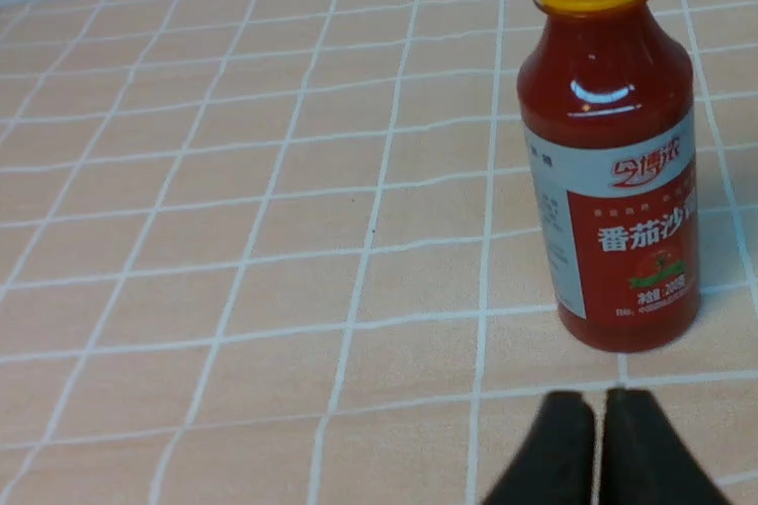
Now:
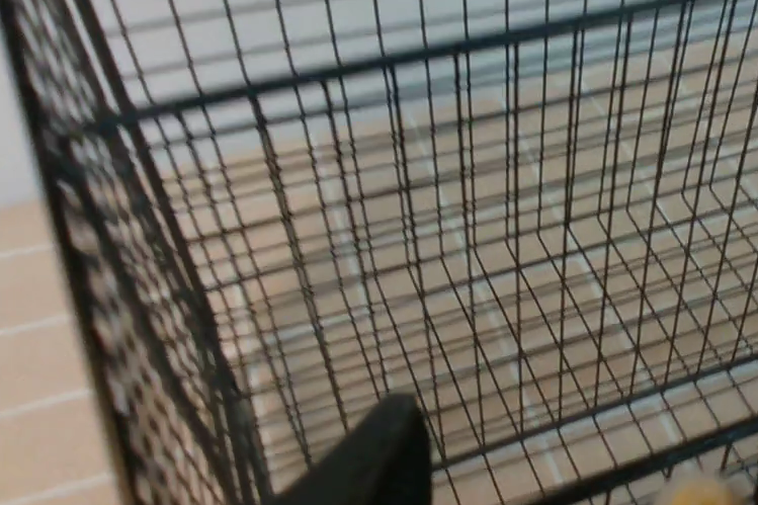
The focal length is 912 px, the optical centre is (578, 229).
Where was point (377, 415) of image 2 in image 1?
on the gripper
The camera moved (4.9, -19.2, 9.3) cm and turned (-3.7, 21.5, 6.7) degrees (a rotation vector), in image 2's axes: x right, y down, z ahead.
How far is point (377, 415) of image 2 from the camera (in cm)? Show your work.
Match in image 1: it moves with the camera, so can't triangulate
Depth ~ 10.7 cm
